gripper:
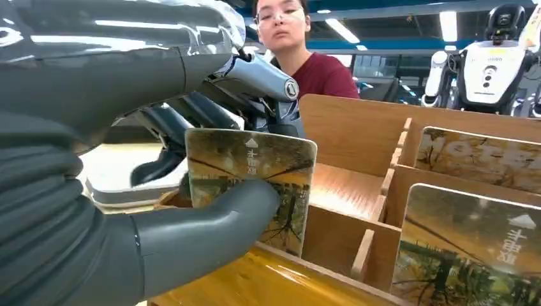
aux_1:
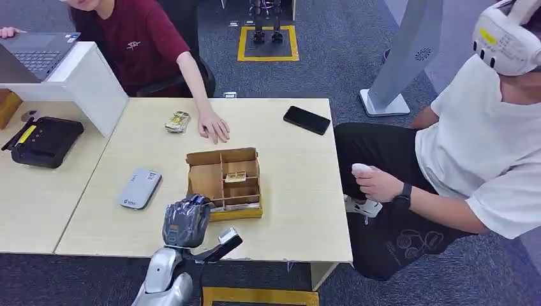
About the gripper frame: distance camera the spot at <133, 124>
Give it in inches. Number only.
25.6

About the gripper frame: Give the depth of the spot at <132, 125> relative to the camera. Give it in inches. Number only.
25.4

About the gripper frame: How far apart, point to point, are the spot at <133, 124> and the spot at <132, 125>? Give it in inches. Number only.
0.2

